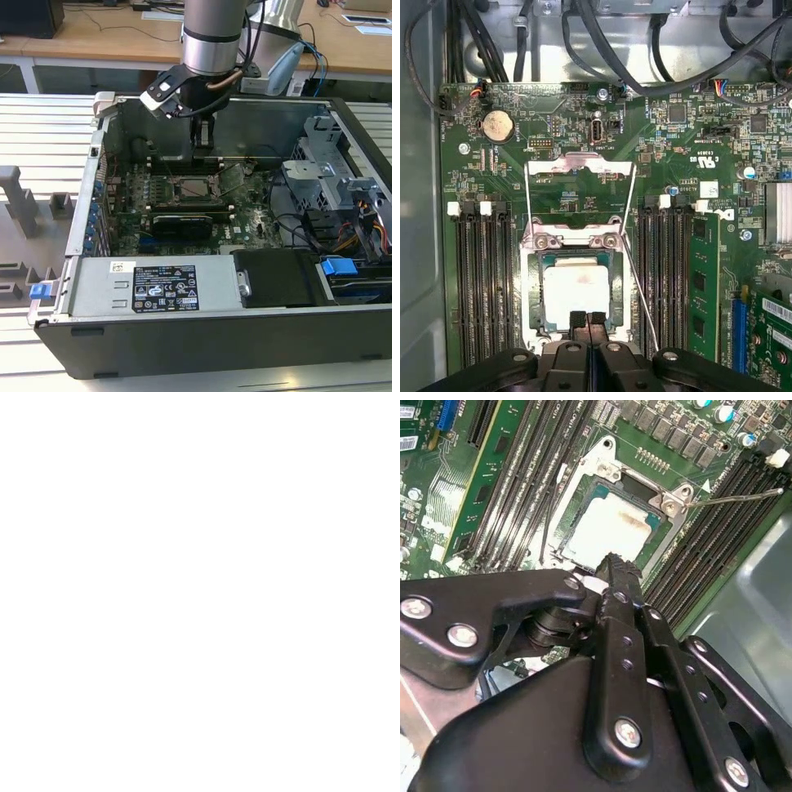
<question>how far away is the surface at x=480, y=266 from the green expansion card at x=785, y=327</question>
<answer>18.8 centimetres</answer>
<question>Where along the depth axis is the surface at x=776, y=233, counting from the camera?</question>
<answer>22.7 centimetres</answer>
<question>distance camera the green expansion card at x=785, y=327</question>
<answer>19.0 centimetres</answer>
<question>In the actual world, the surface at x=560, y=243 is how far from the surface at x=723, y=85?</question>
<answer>14.6 centimetres</answer>
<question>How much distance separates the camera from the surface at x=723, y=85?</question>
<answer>21.2 centimetres</answer>
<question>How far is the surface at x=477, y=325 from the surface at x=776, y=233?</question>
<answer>21.2 centimetres</answer>
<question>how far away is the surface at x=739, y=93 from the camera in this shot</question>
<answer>23.4 centimetres</answer>
